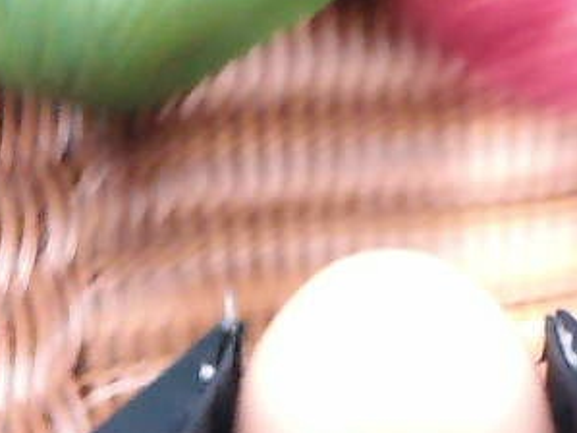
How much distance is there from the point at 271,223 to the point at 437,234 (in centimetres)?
3.7

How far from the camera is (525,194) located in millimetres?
191

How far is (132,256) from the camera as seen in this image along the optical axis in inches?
7.68

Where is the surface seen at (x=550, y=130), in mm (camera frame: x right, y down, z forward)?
(58, -19, 189)

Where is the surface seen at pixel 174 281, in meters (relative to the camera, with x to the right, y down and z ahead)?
(-0.024, 0.014, 0.195)

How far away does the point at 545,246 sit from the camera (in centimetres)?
19.2

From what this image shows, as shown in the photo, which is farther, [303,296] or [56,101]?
[56,101]

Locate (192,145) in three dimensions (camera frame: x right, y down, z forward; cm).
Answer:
(-2.1, -1.5, 19.2)

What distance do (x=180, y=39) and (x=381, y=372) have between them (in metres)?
0.073

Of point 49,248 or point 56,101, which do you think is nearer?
point 56,101

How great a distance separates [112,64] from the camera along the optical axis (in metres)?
0.148

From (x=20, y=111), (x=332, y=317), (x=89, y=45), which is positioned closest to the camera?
(x=332, y=317)

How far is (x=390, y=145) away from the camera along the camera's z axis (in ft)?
0.625

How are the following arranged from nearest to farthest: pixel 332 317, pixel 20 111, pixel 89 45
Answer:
1. pixel 332 317
2. pixel 89 45
3. pixel 20 111

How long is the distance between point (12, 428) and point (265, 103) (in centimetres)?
8.1

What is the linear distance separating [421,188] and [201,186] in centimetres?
4.8

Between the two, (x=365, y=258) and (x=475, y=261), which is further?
(x=475, y=261)

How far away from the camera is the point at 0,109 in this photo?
7.18 inches

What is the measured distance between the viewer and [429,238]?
0.193 metres

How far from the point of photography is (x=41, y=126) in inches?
7.47

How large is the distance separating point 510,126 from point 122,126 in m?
0.084

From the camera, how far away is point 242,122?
0.626 ft
